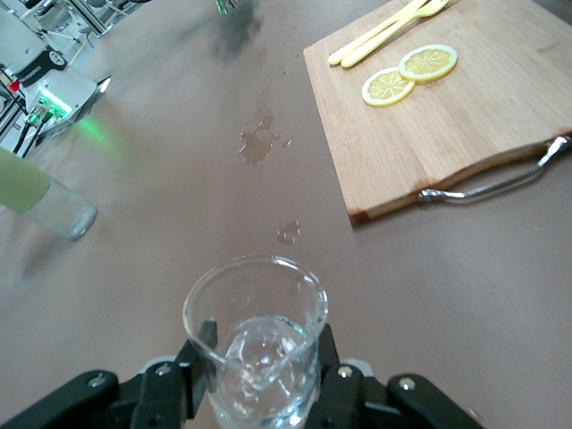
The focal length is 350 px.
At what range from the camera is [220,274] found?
192 millimetres

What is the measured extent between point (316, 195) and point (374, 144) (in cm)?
7.7

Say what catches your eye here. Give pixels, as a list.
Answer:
- little glass cup [256, 344]

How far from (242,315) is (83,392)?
0.256 ft

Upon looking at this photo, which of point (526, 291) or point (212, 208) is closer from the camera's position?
point (526, 291)

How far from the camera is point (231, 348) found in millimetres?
156

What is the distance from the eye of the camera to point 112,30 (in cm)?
141.3

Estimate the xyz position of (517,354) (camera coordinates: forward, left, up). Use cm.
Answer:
(20.9, -14.0, -8.5)

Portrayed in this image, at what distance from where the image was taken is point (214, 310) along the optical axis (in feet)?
0.559

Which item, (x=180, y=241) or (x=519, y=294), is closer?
(x=519, y=294)

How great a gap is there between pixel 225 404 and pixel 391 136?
0.923 feet

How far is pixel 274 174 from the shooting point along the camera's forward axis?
411 millimetres

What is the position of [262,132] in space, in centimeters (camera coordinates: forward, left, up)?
(47.4, 3.5, 11.4)

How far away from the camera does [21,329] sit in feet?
1.597

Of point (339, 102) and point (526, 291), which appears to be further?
point (339, 102)

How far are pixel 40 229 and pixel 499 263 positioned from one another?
0.737 metres

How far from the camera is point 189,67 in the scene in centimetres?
74.6

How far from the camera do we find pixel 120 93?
88.2 centimetres
